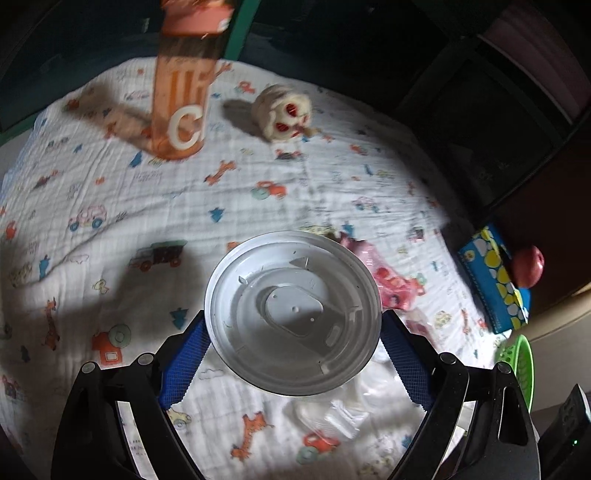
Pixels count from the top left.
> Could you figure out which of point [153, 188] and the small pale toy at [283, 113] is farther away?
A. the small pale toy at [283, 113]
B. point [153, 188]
A.
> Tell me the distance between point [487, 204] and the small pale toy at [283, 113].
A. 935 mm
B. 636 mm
B.
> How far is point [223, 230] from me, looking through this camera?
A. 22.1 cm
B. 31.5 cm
A.
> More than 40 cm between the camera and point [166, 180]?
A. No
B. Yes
A.
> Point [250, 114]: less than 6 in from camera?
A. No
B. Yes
A.
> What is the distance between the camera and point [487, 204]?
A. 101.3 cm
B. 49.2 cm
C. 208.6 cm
B.
